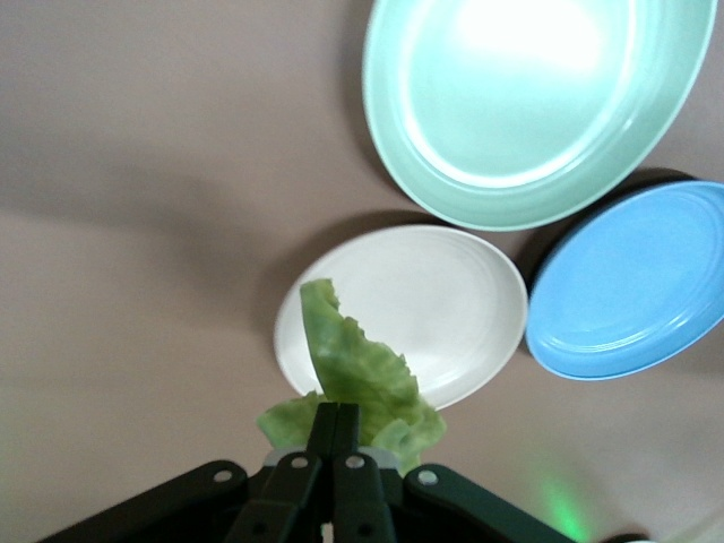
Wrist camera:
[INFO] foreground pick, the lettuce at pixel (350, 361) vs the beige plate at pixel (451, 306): the lettuce
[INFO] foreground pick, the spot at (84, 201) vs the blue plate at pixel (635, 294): the spot at (84, 201)
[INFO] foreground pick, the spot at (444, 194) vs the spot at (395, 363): the spot at (395, 363)
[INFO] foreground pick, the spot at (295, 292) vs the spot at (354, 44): the spot at (354, 44)
